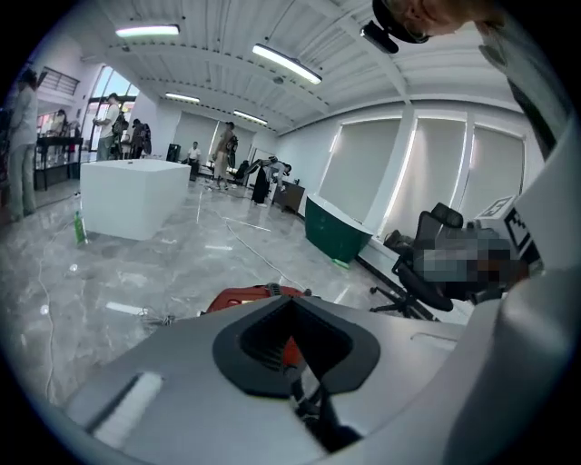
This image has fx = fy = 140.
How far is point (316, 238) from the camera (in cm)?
199.6
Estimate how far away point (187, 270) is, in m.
0.79
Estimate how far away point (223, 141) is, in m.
3.07
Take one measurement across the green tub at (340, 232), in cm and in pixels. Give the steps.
Actual span ≈ 97.5 cm
Edge pixels: (305, 213), (360, 250)
Apparent span = sqrt((360 - 305)^2 + (250 - 213)^2) = 66 px
